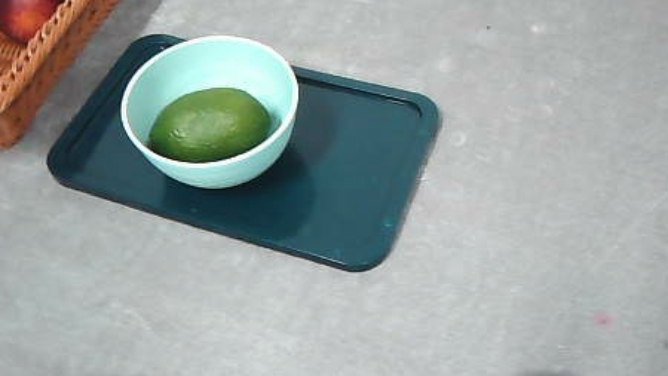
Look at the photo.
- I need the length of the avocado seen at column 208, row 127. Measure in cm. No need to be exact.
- 8cm.
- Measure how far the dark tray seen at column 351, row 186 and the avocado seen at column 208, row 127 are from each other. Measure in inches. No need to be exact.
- About 4in, straight-line.
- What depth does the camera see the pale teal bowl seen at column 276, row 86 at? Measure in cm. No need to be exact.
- The depth is 47cm.
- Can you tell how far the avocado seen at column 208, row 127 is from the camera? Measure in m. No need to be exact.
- 0.44m.
